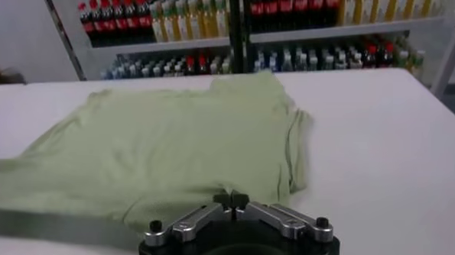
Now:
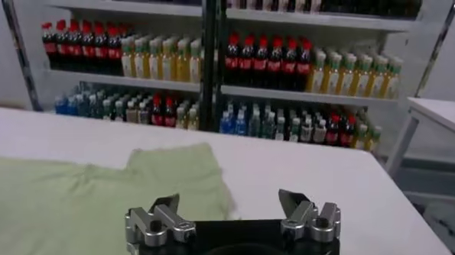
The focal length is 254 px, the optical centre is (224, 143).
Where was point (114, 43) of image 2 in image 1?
[143, 11]
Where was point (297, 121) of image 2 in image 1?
[331, 58]
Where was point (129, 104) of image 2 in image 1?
[165, 68]
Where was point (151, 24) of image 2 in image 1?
out of view
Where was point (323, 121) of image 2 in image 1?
[359, 55]
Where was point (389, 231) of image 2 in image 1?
[419, 127]
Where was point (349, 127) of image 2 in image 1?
[388, 57]
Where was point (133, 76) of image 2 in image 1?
[165, 41]
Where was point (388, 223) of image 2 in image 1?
[418, 122]
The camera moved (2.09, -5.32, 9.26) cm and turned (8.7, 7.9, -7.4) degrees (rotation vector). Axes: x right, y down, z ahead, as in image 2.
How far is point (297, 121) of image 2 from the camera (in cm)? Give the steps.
Same point in image 1: (331, 58)
Lens distortion: small
With the camera's turn undone = (331, 58) rotated by (-8.7, -7.9, 7.4) degrees = (296, 113)
Parallax in y = 113 - 121 = -8 px, too small to triangulate
Depth by eye ≈ 134.0 cm
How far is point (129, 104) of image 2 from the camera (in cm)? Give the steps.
Same point in image 1: (165, 68)
Lens distortion: small
With the camera's turn undone = (165, 68) rotated by (-8.7, -7.9, 7.4) degrees = (137, 97)
Parallax in x = 137 - 129 = 8 px, too small to triangulate
Depth by eye ≈ 141.4 cm
